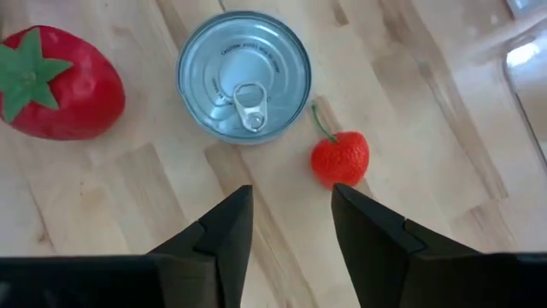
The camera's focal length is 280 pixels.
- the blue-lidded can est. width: 83 mm.
